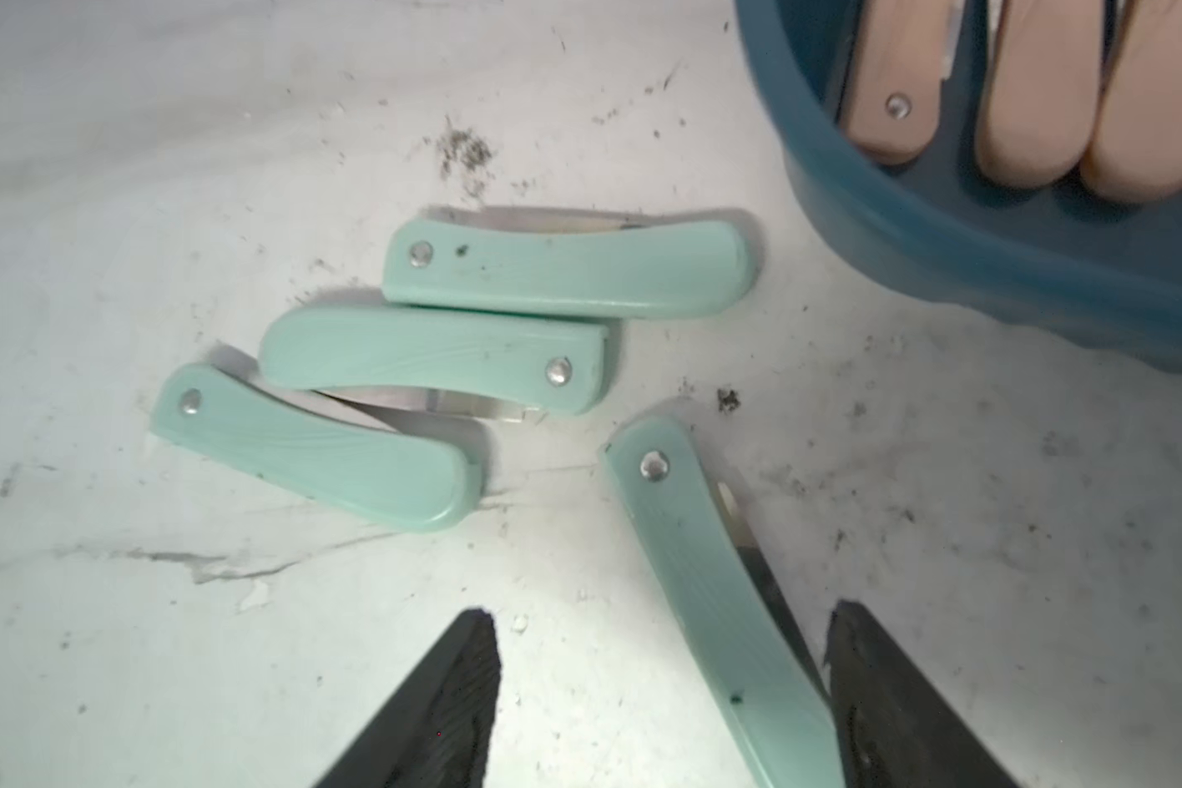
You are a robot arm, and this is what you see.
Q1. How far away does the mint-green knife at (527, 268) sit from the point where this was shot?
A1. 14.2 cm

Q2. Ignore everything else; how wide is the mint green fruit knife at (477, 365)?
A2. 2.5 cm

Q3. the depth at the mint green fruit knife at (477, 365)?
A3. 14.3 cm

